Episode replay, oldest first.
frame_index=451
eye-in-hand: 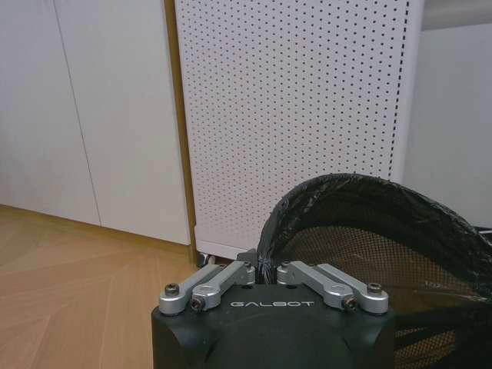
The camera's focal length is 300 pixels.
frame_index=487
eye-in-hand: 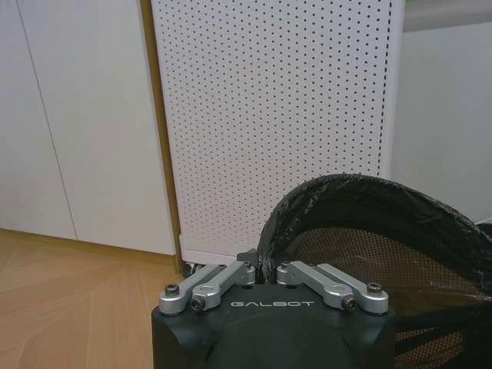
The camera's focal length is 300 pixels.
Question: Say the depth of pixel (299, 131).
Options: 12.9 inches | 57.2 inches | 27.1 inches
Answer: 27.1 inches

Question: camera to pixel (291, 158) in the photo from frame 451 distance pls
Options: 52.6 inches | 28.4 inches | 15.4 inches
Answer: 28.4 inches

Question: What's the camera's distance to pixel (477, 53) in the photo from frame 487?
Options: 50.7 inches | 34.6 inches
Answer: 34.6 inches

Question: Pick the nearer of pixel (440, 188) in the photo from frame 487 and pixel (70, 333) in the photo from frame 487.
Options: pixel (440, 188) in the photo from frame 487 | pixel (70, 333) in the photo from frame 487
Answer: pixel (70, 333) in the photo from frame 487

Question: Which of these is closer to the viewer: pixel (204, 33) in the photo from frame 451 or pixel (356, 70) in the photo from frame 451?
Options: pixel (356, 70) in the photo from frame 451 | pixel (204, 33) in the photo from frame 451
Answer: pixel (356, 70) in the photo from frame 451

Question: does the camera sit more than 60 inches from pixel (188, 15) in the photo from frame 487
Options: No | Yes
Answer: No

